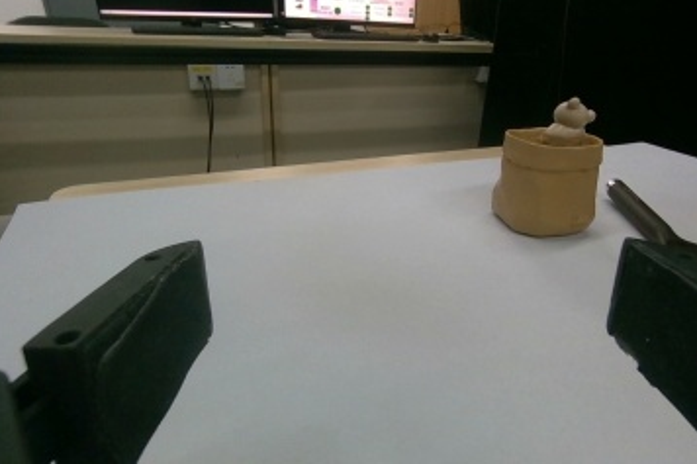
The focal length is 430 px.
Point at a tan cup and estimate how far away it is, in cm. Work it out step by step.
Pixel: (547, 185)
Edges: (501, 176), (596, 190)
Apparent size = √((596 − 501)² + (190 − 176)²) = 96 px
Real size ≈ 7.5 cm
Depth = focal length × real size ÷ apparent size = 430 × 7.5 ÷ 96 = 33.6 cm
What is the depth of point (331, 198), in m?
0.403
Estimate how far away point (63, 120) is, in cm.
123.3
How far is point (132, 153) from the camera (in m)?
1.344
